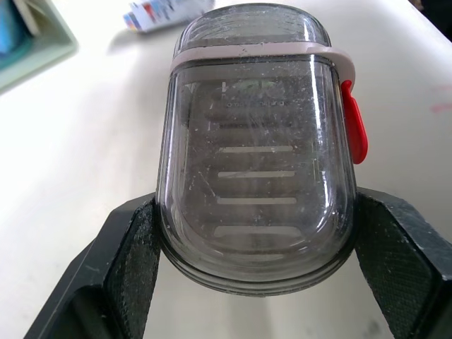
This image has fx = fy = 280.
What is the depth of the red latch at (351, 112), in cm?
10.1
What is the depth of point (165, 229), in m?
0.086
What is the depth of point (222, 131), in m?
0.089
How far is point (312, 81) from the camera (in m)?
0.091
